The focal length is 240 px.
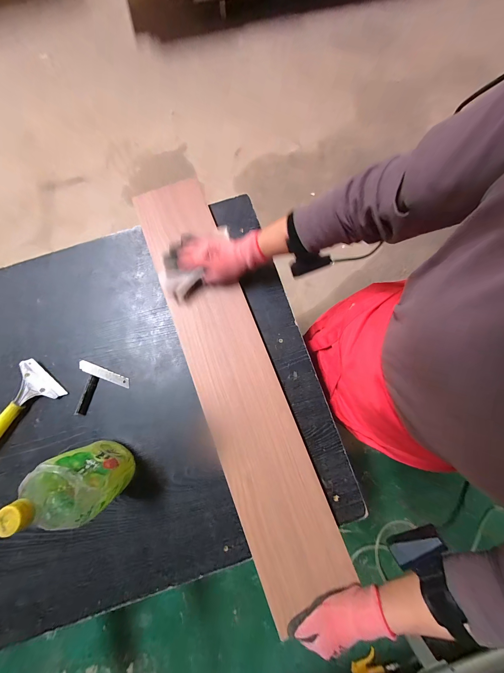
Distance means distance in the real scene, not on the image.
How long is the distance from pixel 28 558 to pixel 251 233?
0.688 meters

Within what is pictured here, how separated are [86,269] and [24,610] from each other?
609 mm

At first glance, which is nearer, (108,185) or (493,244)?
(493,244)

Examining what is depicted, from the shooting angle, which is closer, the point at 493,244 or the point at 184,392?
the point at 493,244

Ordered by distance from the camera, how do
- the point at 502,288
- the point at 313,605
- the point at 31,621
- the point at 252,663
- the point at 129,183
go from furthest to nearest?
the point at 129,183, the point at 252,663, the point at 31,621, the point at 313,605, the point at 502,288

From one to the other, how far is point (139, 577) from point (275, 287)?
574mm

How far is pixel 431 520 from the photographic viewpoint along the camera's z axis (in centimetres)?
108.9

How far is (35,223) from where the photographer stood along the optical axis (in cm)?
152.0

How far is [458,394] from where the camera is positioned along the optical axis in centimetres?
19.4

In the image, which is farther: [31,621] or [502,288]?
[31,621]

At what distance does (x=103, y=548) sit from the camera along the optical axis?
41.7 cm

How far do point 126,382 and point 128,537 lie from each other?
0.878 feet

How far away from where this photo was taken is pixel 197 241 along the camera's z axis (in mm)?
468

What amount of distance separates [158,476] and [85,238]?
5.176 feet

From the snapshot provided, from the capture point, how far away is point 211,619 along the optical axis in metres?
1.110

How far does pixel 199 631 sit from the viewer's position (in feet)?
3.594

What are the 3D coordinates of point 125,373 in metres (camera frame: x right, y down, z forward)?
(-0.250, 0.073, 0.469)

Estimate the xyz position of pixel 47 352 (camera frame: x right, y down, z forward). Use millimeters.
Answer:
(-411, 33, 478)

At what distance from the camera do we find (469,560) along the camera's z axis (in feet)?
1.018

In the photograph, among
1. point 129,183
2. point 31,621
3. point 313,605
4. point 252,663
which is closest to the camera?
point 313,605

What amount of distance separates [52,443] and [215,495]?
0.323 meters

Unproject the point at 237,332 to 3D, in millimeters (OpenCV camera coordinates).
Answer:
(-28, -7, 462)

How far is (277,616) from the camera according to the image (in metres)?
0.370
